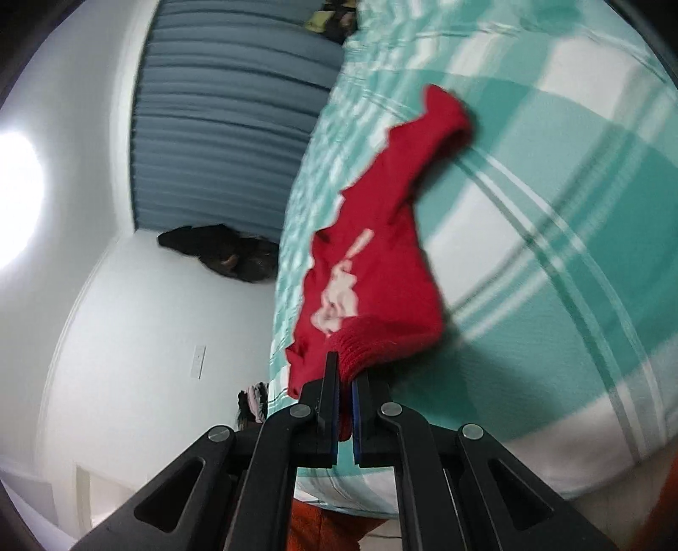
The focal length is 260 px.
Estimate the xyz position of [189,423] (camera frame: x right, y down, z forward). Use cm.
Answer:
(-126.5, 108.7, 167.5)

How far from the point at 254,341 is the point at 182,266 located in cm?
120.3

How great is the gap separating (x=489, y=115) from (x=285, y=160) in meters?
2.494

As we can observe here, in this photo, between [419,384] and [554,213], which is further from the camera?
[419,384]

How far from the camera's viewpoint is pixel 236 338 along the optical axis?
2.323m

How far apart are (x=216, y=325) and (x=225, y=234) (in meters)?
0.985

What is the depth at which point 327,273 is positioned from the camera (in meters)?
0.481

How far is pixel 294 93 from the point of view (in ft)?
5.809

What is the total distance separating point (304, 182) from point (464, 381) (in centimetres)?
120.6

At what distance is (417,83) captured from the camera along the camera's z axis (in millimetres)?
287

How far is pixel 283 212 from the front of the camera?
2.739 m

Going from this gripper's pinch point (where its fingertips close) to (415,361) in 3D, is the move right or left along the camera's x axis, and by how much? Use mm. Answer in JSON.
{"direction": "right", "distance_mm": 57}

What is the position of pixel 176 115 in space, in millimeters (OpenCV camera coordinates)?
(-1564, -1646, 1649)

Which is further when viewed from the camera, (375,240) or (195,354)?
(195,354)

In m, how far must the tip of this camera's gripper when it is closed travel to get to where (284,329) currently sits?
0.737

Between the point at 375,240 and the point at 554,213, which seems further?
the point at 375,240

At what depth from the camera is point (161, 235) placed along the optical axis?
92.32 inches

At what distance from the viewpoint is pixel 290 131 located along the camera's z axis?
2.049 m

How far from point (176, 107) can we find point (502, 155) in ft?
8.922

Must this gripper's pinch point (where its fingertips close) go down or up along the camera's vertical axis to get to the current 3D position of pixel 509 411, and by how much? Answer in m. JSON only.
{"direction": "down", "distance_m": 0.029}

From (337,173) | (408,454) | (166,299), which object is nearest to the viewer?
(408,454)

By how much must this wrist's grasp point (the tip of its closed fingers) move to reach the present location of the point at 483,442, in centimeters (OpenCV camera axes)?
(4.2, 1.0, -6.7)

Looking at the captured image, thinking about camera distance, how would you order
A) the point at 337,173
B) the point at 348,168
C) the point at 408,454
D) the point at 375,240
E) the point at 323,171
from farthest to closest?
the point at 323,171, the point at 337,173, the point at 348,168, the point at 375,240, the point at 408,454

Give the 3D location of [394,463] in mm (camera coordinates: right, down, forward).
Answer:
(16, 55, 69)

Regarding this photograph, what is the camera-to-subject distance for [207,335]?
2204 mm

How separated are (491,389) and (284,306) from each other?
0.860 metres

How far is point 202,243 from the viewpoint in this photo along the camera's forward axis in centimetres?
248.0
